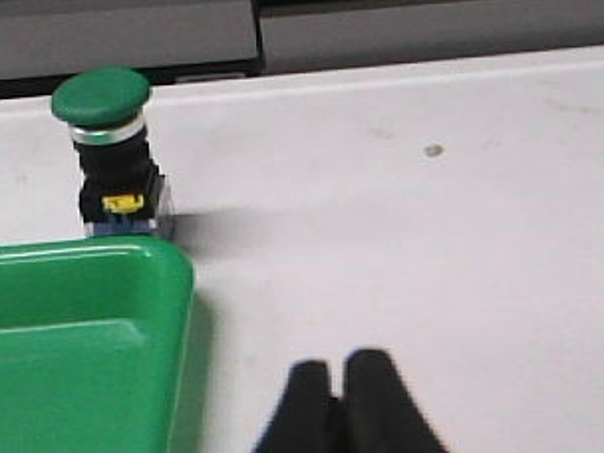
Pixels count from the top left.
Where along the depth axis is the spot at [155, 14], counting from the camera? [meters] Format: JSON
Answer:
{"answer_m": 0.528}
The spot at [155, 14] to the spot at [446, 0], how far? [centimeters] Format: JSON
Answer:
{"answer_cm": 15.9}
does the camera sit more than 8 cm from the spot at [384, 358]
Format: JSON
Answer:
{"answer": true}
